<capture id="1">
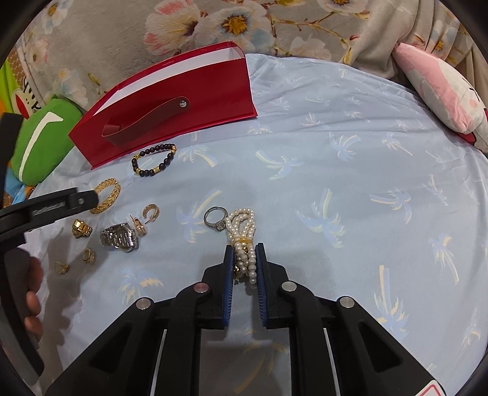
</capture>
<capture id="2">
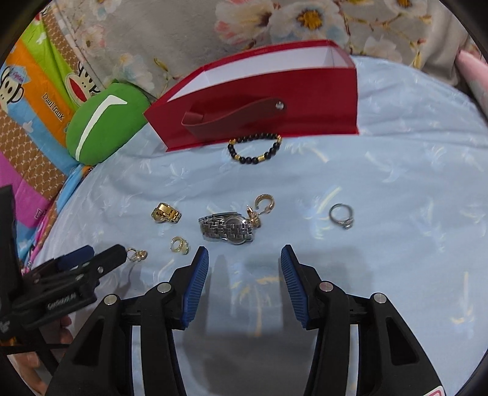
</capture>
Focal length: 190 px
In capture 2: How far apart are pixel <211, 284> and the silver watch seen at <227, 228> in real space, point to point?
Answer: 4.7 centimetres
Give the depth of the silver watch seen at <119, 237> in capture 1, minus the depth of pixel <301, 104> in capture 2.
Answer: -5.0 centimetres
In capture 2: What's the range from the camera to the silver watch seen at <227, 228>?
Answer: 15.4 centimetres
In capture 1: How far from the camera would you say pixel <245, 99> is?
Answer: 23.7 centimetres
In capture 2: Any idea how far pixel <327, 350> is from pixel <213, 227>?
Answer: 13.1 centimetres
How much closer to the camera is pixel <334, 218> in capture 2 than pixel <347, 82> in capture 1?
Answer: 20.0 centimetres
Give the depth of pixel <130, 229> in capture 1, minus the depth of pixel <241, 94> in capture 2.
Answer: -5.6 centimetres
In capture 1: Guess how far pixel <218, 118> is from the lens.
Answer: 25.6 centimetres
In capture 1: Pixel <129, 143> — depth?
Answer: 25.1 centimetres
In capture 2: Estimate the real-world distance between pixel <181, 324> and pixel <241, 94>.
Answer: 23.1 centimetres
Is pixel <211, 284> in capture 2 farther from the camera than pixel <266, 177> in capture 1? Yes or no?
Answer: no
